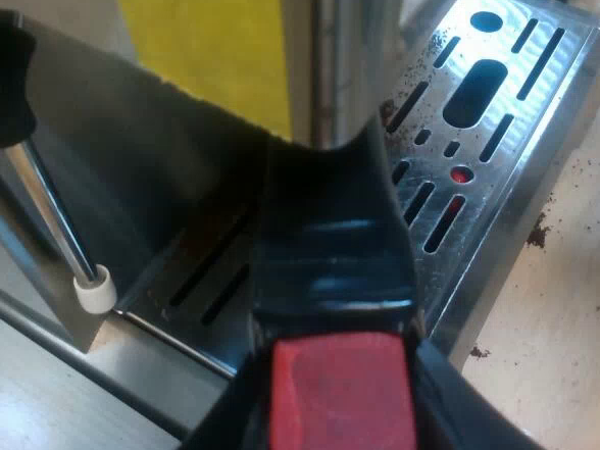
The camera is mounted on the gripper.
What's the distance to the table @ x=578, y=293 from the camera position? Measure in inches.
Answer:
approximately 12.7 in
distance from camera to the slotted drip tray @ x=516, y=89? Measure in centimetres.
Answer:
approximately 32.9 cm
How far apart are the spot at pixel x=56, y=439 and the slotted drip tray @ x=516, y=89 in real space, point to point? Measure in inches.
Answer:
approximately 10.8 in
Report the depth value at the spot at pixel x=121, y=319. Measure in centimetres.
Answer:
approximately 25.3 cm
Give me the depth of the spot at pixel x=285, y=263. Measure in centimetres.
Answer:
approximately 9.7 cm
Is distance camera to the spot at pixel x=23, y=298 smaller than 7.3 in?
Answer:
no
